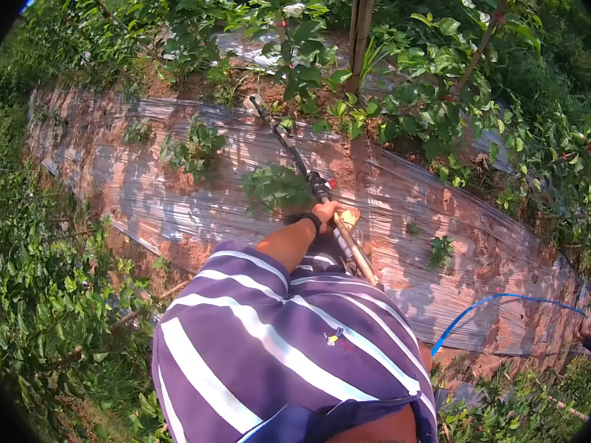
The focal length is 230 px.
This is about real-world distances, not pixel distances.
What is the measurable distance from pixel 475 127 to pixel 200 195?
1.497 m

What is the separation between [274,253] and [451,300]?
1.316m

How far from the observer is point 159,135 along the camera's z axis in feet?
4.474

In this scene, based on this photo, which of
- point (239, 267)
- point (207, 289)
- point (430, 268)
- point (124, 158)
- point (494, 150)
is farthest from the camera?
point (124, 158)

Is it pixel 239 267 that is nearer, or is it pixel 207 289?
pixel 207 289

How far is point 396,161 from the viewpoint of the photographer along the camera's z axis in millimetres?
1193

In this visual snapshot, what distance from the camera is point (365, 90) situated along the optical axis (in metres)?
1.162

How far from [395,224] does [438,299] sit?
557 mm

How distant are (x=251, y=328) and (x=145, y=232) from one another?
1.602m

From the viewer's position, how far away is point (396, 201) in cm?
120.9

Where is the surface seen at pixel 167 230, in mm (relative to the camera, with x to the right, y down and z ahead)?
(-845, 67, 1336)

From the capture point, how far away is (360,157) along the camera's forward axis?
1.202 meters

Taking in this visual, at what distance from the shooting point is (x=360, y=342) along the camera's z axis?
0.207 m

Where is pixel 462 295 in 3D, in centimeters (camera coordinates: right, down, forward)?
(105.7, 48.6, 110.8)

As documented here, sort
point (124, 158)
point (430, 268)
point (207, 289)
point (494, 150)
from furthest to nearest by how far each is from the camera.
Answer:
point (124, 158), point (430, 268), point (494, 150), point (207, 289)

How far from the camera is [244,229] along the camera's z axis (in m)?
1.309

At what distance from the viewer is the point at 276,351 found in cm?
16.8

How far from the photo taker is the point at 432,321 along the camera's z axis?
1.116 metres

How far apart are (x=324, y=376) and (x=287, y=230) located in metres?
0.304

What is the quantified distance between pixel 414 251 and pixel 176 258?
1.491 meters

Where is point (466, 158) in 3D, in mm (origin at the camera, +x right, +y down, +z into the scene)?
(1108, -404, 1135)

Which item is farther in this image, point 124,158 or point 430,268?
point 124,158
